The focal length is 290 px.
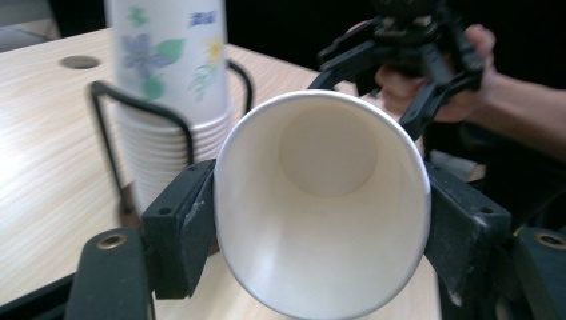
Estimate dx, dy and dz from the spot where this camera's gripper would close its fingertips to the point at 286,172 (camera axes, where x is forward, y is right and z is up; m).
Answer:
(0.027, -0.008, 0.001)

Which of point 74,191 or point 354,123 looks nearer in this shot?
point 354,123

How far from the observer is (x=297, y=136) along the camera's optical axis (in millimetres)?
129

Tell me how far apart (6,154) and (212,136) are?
0.231 m

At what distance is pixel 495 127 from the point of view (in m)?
0.313

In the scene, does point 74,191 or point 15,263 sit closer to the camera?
point 15,263

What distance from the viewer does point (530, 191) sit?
0.391 m

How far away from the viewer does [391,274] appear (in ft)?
0.280

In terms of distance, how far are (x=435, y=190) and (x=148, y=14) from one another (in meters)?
0.139

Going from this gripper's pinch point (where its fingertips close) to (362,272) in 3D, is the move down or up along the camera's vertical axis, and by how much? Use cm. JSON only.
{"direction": "down", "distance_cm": 2.8}

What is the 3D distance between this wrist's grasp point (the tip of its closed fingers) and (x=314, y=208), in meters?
0.024

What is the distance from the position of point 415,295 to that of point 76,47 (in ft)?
1.887

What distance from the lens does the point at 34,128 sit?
0.301 meters

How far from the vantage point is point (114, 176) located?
0.679ft

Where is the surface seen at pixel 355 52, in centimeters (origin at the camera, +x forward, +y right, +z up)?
(24.8, 6.2, 9.2)

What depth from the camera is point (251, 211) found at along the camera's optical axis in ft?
0.343

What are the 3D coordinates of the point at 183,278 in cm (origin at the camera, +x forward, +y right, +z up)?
(7.1, -2.4, -2.9)

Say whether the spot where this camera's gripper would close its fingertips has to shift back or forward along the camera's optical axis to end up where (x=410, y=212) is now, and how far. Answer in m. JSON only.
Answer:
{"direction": "back", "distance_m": 0.025}

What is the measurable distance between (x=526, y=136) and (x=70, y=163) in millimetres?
474

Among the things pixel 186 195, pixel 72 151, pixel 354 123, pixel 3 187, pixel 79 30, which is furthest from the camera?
pixel 79 30

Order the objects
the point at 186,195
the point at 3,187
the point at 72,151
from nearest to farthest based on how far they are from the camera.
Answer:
the point at 186,195
the point at 3,187
the point at 72,151

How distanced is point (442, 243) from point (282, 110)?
60 millimetres

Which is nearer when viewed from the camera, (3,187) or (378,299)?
(378,299)

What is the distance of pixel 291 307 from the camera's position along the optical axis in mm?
87

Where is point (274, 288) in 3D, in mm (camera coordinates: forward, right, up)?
(91, -3, -40)

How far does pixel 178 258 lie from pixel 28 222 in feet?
0.757

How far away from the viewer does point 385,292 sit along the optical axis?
0.272 ft
